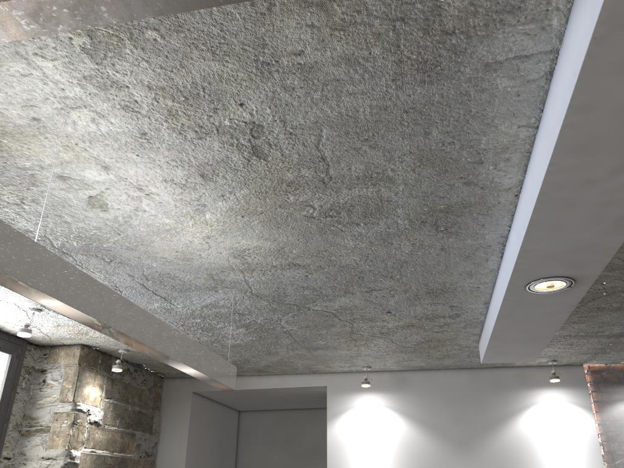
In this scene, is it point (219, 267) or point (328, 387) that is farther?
point (328, 387)

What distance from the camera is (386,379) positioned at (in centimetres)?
479

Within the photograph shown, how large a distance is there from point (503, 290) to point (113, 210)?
177cm

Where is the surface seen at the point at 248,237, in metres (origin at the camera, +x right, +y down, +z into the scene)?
(-0.27, 0.02, 2.31)

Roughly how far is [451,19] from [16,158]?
1.42 meters

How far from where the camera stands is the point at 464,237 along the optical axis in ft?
7.51

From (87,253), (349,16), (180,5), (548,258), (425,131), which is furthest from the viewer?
(87,253)

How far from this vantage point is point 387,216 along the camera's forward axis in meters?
2.11

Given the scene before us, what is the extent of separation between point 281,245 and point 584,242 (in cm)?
120

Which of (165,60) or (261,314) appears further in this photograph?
(261,314)

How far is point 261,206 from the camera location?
205 centimetres

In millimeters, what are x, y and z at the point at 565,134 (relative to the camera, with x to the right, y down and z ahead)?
(654, -256, 1396)

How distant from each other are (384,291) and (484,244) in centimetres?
72

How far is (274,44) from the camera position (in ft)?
4.28

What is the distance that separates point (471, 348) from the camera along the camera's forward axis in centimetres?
404

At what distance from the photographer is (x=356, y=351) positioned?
4.17m

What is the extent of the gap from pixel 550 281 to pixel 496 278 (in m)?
0.40

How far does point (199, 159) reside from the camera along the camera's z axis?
1.76 m

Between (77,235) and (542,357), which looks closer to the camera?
(77,235)

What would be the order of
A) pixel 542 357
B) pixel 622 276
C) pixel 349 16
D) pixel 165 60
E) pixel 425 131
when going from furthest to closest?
pixel 542 357 → pixel 622 276 → pixel 425 131 → pixel 165 60 → pixel 349 16

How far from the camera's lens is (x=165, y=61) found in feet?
4.48

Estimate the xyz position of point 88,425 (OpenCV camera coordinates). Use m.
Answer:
(-1.64, 1.40, 3.97)

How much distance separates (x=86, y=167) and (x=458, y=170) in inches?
49.1
